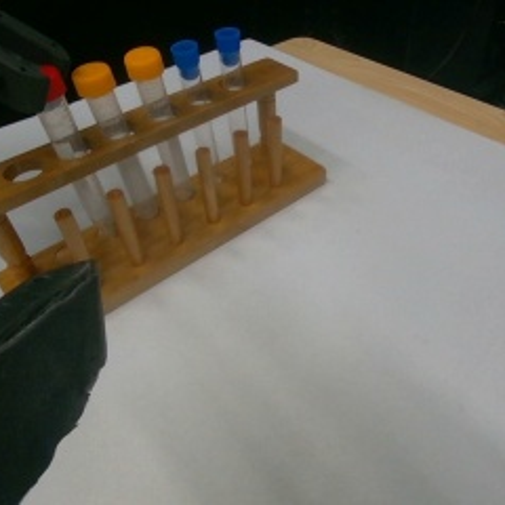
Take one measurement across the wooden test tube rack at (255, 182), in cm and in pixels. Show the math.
Physical size ≈ 19.7 cm
Opposite edges: (2, 257), (283, 144)
Apparent size = √((283 - 2)² + (257 - 144)²) = 303 px
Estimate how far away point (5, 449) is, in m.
0.060
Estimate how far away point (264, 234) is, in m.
0.335
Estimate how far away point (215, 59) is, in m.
0.568
